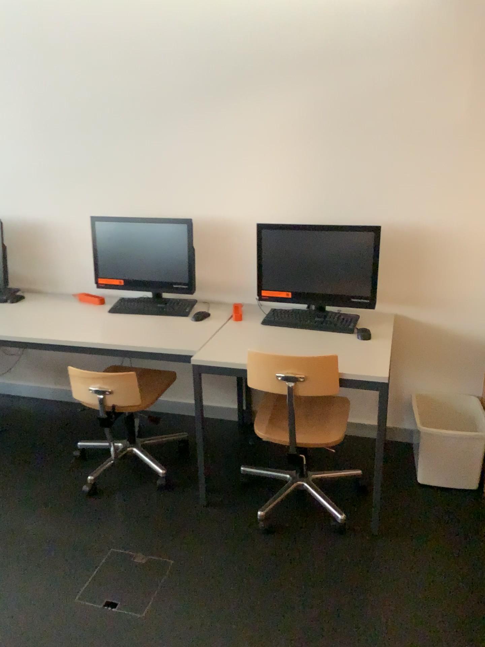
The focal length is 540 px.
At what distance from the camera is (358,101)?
2.51 m

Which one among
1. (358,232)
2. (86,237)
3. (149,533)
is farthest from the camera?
(86,237)

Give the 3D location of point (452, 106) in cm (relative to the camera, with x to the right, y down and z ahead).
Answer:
(94, -93, 240)

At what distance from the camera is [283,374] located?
208 centimetres

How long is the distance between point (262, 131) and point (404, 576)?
6.77 feet

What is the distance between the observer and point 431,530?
2.27 meters

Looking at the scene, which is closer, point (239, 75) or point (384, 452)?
point (239, 75)

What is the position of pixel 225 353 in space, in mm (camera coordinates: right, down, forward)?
(-70, 158, 2285)

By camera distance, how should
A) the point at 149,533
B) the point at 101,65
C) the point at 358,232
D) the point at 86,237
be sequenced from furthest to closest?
the point at 86,237
the point at 101,65
the point at 358,232
the point at 149,533

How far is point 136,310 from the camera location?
9.59 ft

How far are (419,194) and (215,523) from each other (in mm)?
1774

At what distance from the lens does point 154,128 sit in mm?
2828

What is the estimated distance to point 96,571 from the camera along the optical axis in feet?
6.91

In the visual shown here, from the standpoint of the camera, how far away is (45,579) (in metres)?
2.07

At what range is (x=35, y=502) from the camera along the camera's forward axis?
2512 millimetres

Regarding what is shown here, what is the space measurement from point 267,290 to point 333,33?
121 centimetres

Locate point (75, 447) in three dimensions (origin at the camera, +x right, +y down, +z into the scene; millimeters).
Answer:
(-888, 702, 2900)

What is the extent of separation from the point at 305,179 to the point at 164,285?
0.92m

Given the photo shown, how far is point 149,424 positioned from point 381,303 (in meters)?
1.47

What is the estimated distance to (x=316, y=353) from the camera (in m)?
2.20

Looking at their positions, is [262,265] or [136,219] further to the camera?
[136,219]

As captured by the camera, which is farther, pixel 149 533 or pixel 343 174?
pixel 343 174

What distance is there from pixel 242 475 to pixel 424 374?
108cm
